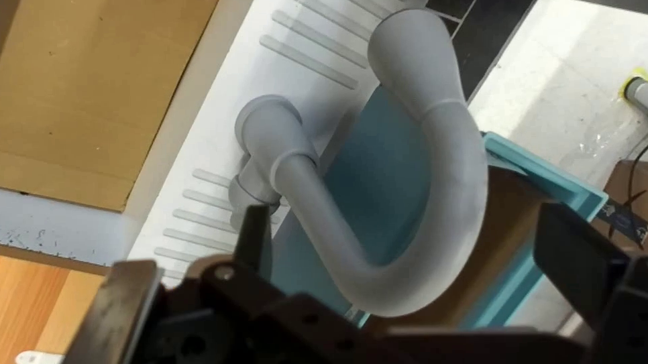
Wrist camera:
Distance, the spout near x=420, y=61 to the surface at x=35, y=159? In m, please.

Best guess: 0.348 metres.

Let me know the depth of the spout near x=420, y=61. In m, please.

Somewhere near 0.194 metres.

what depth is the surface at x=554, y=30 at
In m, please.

Close to 1.077 metres.

